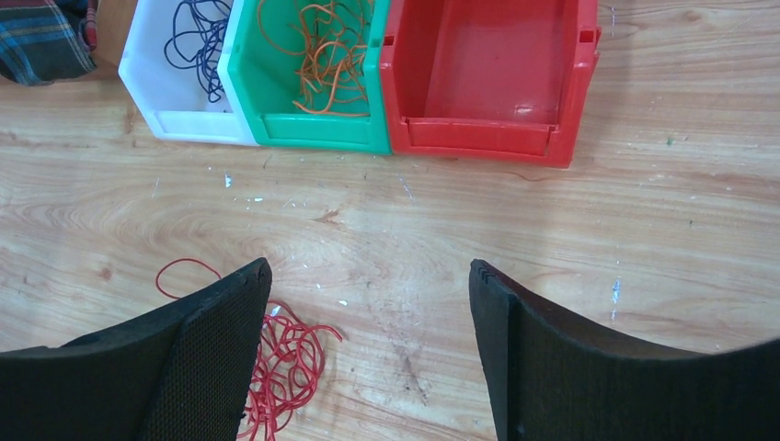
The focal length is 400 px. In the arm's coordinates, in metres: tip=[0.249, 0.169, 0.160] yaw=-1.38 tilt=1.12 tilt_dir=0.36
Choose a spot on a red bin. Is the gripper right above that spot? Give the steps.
Red bin: pixel (488, 63)
Where the gripper would land: (448, 288)
Offset right in the image: about 0.040 m
Offset up in the image: about 0.170 m
Image right, in the arm's axes = (cos(yaw), sin(yaw)) = (cos(-1.38), sin(-1.38)) = (0.190, -0.982)
Image up, in the arm's axes = (-sin(yaw), cos(yaw)) = (0.982, 0.190)
Move = offset right * image right + offset up * image up = 0.040 * (0.190, -0.982) + 0.170 * (0.982, 0.190) = (0.175, -0.007) m
New position = tip + move = (0.249, 0.169) + (0.175, -0.007) = (0.424, 0.162) m
Length of the move = sqrt(0.175^2 + (-0.007)^2) = 0.175 m
Lined up (within 0.02 m)? 0.175 >= 0.02, so no
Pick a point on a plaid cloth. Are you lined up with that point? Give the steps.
Plaid cloth: pixel (47, 27)
Where the gripper would land: (448, 288)
Offset right in the image: about -0.355 m
Offset up in the image: about 0.246 m
Image right, in the arm's axes = (cos(yaw), sin(yaw)) = (cos(-1.38), sin(-1.38)) = (0.190, -0.982)
Image up, in the arm's axes = (-sin(yaw), cos(yaw)) = (0.982, 0.190)
Move = offset right * image right + offset up * image up = -0.355 * (0.190, -0.982) + 0.246 * (0.982, 0.190) = (0.174, 0.395) m
New position = tip + move = (0.249, 0.169) + (0.174, 0.395) = (0.423, 0.564) m
Length of the move = sqrt(0.174^2 + 0.395^2) = 0.432 m
Lined up (within 0.02 m)? 0.432 >= 0.02, so no
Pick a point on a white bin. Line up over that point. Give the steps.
White bin: pixel (179, 114)
Where the gripper would land: (448, 288)
Offset right in the image: about -0.224 m
Offset up in the image: about 0.153 m
Image right, in the arm's axes = (cos(yaw), sin(yaw)) = (cos(-1.38), sin(-1.38)) = (0.190, -0.982)
Image up, in the arm's axes = (-sin(yaw), cos(yaw)) = (0.982, 0.190)
Move = offset right * image right + offset up * image up = -0.224 * (0.190, -0.982) + 0.153 * (0.982, 0.190) = (0.108, 0.249) m
New position = tip + move = (0.249, 0.169) + (0.108, 0.249) = (0.357, 0.418) m
Length of the move = sqrt(0.108^2 + 0.249^2) = 0.271 m
Lined up before the move (within 0.02 m)? 0.271 >= 0.02, so no
